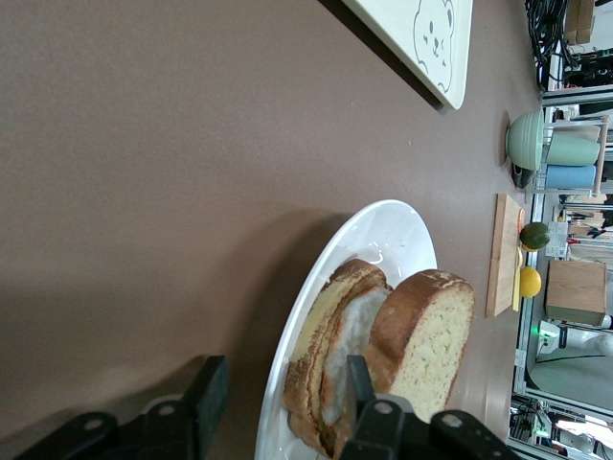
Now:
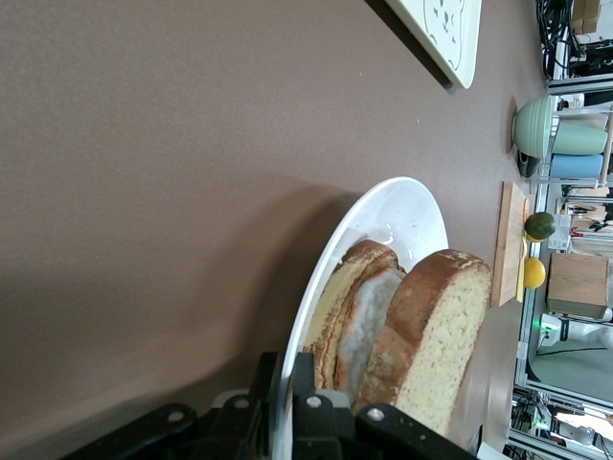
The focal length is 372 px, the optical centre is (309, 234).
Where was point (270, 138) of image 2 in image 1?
[266, 170]
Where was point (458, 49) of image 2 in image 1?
[448, 71]
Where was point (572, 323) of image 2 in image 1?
[570, 330]
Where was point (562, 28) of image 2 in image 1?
[555, 41]
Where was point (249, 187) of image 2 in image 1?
[246, 216]
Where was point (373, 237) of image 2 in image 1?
[362, 256]
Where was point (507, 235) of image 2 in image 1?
[501, 246]
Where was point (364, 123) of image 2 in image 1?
[355, 148]
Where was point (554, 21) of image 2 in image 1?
[546, 35]
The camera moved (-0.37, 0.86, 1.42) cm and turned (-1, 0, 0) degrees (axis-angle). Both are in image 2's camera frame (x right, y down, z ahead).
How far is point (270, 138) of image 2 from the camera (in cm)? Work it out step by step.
Match in image 1: (266, 170)
Lens distortion: small
Without the rotation = (266, 170) rotated by (1, 0, 0) degrees = (266, 163)
Disparity in y = 163 - 138 = 25 px
Pixels from centre = 163 - 234 = -71 px
Depth = (focal length × move down - pixels from centre × move ahead) / disparity = (372 × 0.86 - (-71) × 1.42) / 25 = (319.92 - (-100.82)) / 25 = 420.74 / 25 = 16.8 cm
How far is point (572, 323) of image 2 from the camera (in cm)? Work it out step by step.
Match in image 1: (570, 330)
Lens distortion: small
Without the rotation = (570, 330) rotated by (1, 0, 0) degrees = (569, 323)
Disparity in x = 569 - 572 = -3 px, too small to triangulate
Depth by eye ≈ 219.5 cm
